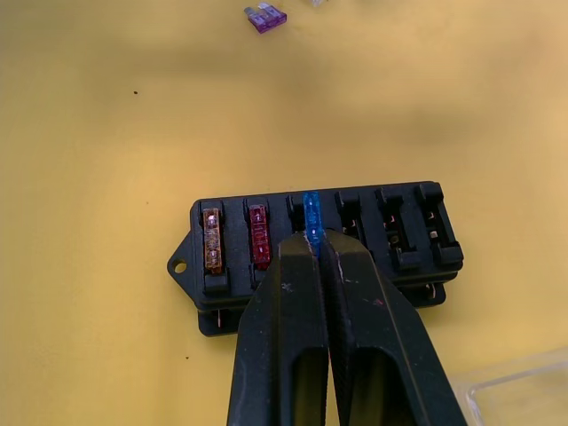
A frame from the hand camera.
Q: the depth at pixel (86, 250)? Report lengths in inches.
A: About 5.1 in
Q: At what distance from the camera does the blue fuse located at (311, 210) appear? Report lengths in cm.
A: About 9.9 cm
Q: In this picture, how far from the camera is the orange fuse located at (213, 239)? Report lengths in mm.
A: About 113 mm
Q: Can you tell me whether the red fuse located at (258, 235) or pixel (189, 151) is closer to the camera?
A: The red fuse located at (258, 235)
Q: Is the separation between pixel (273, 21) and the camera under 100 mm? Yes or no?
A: No
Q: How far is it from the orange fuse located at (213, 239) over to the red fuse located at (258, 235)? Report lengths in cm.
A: About 1.5 cm
